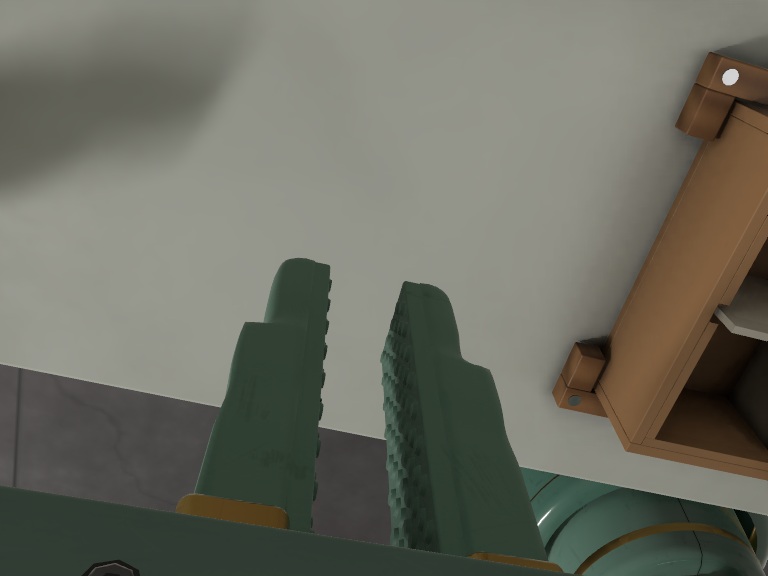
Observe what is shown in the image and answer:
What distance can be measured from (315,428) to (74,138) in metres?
0.22

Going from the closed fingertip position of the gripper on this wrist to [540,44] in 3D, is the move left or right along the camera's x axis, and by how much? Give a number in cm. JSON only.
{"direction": "right", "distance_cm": 6.5}

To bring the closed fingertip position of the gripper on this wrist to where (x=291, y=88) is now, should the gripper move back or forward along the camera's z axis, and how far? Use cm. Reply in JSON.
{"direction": "forward", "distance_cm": 11.7}

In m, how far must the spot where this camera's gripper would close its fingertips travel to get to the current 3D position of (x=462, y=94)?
0.15

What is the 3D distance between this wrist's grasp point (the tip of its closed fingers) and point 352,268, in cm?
15.4

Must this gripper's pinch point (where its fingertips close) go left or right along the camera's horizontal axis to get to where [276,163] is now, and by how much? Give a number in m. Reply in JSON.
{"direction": "left", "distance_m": 0.037}

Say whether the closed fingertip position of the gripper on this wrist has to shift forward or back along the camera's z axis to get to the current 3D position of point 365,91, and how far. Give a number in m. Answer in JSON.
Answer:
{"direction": "forward", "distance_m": 0.119}

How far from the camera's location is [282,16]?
0.846 ft

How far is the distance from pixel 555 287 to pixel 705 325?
0.07 metres

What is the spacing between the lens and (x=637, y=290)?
0.31 m

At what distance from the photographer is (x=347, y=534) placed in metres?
1.47

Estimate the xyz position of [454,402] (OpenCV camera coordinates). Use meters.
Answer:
(0.011, 0.018, 0.111)

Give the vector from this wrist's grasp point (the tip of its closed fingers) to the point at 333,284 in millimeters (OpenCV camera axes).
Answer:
(-16, -7, 156)

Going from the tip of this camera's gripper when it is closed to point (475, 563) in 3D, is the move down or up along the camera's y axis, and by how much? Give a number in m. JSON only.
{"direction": "down", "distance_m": 0.021}

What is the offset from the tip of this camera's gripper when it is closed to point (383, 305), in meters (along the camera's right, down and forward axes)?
(0.006, 0.003, 0.162)

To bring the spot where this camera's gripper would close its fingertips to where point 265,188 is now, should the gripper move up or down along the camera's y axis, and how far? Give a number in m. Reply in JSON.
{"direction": "up", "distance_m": 0.046}

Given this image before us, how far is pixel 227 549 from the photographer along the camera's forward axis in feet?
0.20

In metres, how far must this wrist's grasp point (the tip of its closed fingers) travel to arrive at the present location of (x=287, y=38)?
0.15

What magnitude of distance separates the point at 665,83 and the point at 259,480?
247 mm

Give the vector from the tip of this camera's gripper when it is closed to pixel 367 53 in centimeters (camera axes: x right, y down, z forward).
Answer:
(0.0, -9.3, 11.2)
